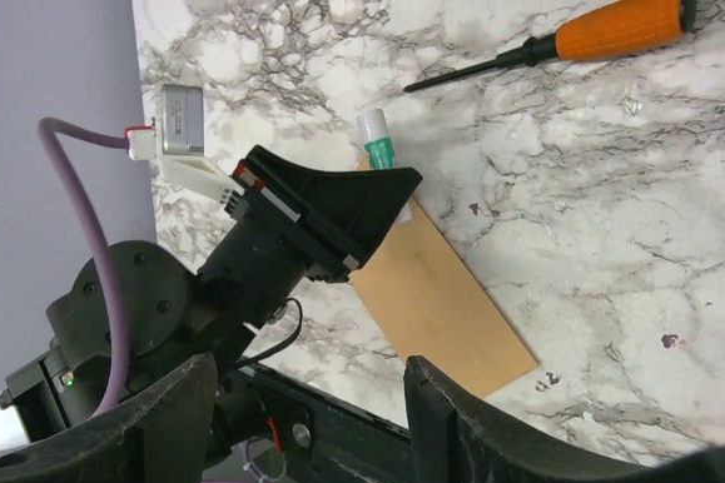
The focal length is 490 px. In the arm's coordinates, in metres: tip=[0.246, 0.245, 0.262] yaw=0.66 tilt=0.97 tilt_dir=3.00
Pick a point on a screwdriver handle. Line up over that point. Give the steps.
Screwdriver handle: pixel (629, 25)
Where the gripper would land: (592, 266)
Gap right in the picture: about 0.015 m
Gap up in the picture: about 0.134 m
Picture right, in the arm's axes = (cos(yaw), sin(yaw)) = (cos(0.66), sin(0.66)) = (0.790, 0.613)
Picture up, in the arm's axes = (-sin(yaw), cos(yaw)) = (-0.613, 0.790)
Move = gap right * picture right + gap up * picture up = 0.015 * (0.790, 0.613) + 0.134 * (-0.613, 0.790) = (-0.070, 0.115) m
Target = tip + move = (0.246, 0.245) + (-0.070, 0.115) = (0.176, 0.360) m
Distance to move = sqrt((-0.070)^2 + 0.115^2) = 0.135 m
Lined up before the move (within 0.02 m)? 0.135 >= 0.02, so no
